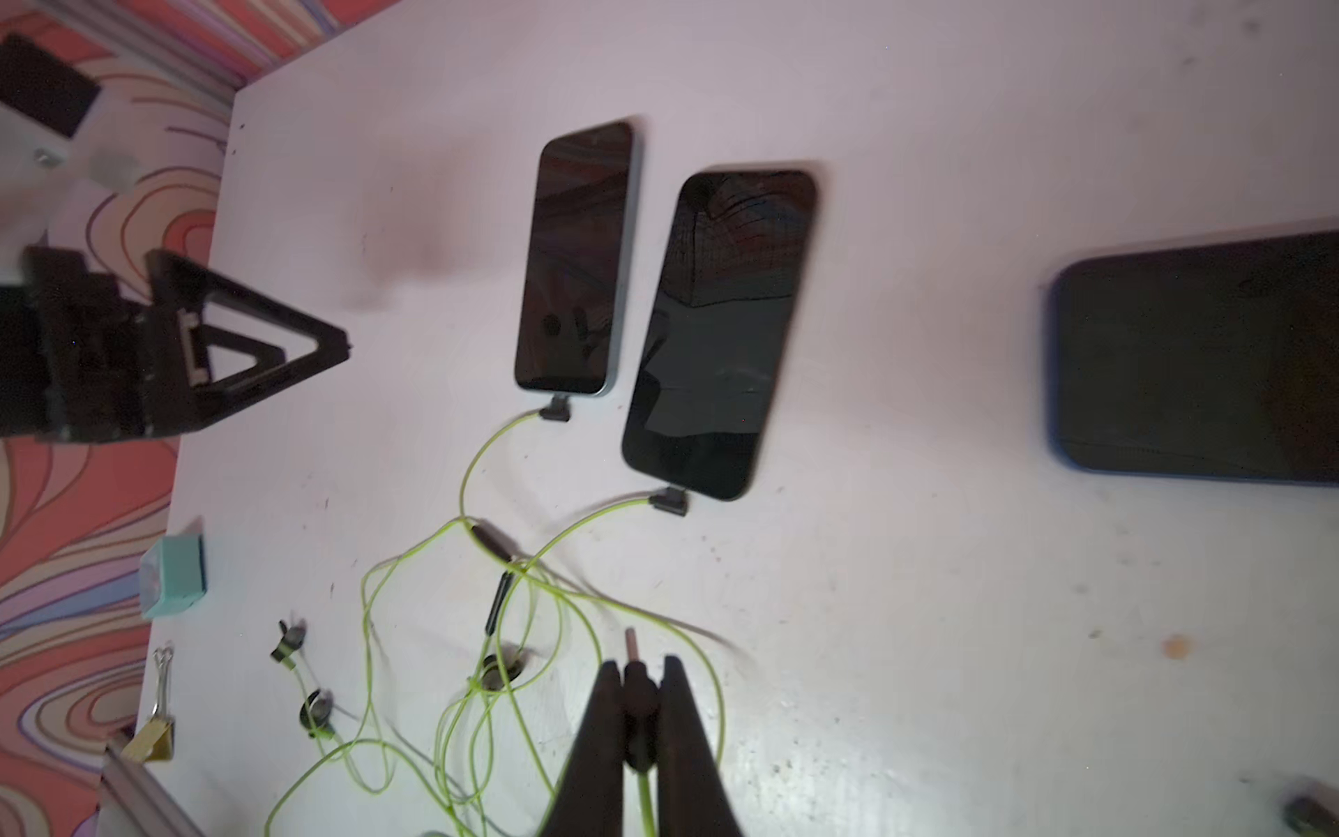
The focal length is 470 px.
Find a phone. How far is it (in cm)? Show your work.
Location: (722, 309)
Edge pixels: (653, 310), (785, 340)
Apparent span = √((785 − 653)² + (340 − 310)²) = 135 px
True span ≈ 7.1 cm
Depth = focal length × true span / apparent span = 470 × 7.1 / 135 = 24.7 cm
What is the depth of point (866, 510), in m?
0.20
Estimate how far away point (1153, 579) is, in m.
0.16
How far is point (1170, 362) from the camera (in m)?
0.16
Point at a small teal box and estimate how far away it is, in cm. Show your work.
Location: (174, 562)
Edge pixels: (139, 578), (203, 573)
Apparent span = √((203 − 139)² + (578 − 573)²) = 64 px
True span ≈ 6.3 cm
Depth = focal length × true span / apparent span = 470 × 6.3 / 64 = 46.3 cm
